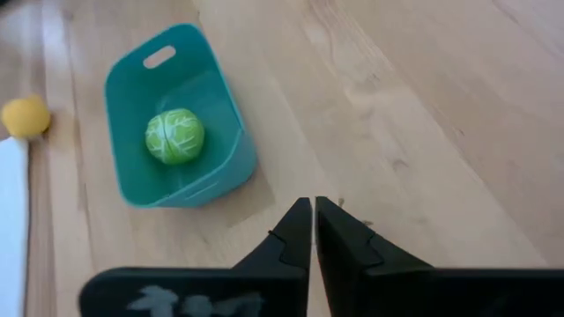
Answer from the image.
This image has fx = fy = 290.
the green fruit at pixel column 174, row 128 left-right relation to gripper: Left.
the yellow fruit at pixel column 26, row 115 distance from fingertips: 356 millimetres.
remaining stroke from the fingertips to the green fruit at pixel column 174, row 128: 130 millimetres.
